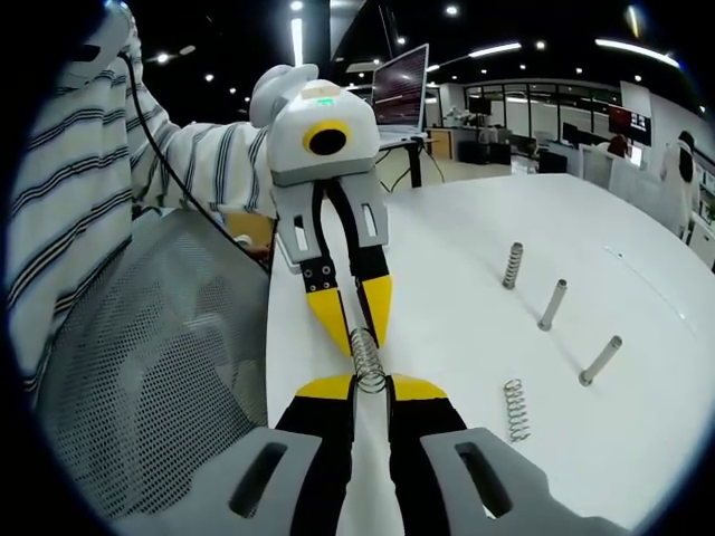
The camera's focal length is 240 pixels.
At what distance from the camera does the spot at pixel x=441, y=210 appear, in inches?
18.2 in
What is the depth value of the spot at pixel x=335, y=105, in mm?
106 mm
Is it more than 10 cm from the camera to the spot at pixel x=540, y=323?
yep
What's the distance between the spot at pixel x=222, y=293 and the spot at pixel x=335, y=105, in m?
0.248 m
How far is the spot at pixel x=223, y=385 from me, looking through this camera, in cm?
18.3 cm
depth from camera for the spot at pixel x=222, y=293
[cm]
25.4 cm
